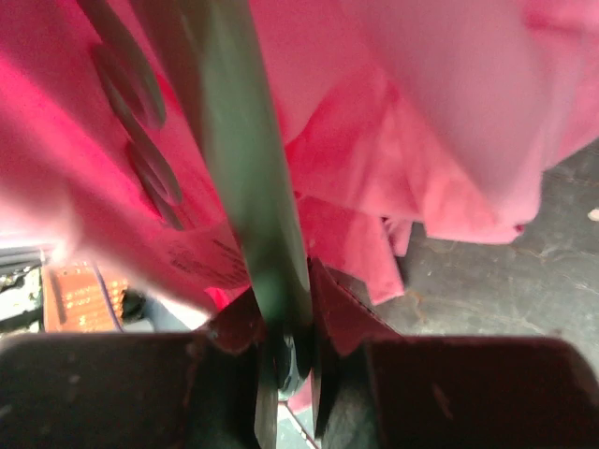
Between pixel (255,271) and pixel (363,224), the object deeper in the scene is pixel (363,224).
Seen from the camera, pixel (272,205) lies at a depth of 0.069 m.
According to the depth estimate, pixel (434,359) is 0.033 m from the camera.
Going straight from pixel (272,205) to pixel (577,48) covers 0.193 m.
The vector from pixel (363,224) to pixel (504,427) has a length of 0.268 m.
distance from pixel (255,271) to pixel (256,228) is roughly 0.012 m
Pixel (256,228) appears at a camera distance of 0.071 m.
